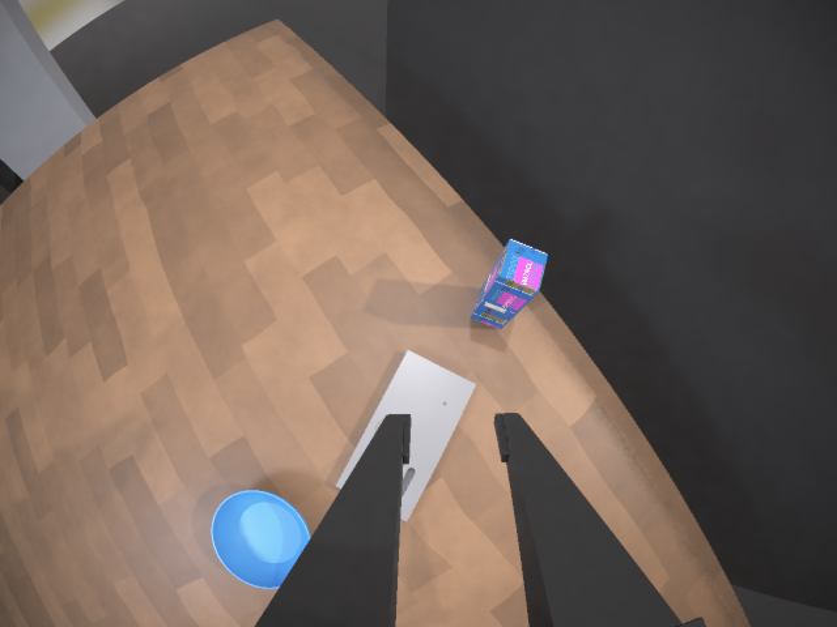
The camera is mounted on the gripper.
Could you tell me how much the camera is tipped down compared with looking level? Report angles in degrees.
72°
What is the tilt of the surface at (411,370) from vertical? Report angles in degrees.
90°
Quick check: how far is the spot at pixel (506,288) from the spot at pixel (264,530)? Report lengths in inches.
13.6 inches
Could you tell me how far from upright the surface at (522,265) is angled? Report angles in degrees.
90°
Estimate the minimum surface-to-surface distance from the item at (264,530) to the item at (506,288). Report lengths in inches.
10.7 inches
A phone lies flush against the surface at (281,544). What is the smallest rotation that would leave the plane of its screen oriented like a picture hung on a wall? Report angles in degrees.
90°
